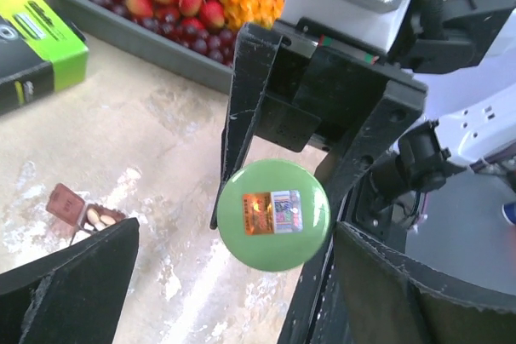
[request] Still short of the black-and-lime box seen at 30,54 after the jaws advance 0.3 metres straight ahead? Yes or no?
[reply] no
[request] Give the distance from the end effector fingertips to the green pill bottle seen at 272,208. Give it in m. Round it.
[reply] 0.02 metres
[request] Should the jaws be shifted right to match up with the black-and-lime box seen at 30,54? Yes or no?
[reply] no
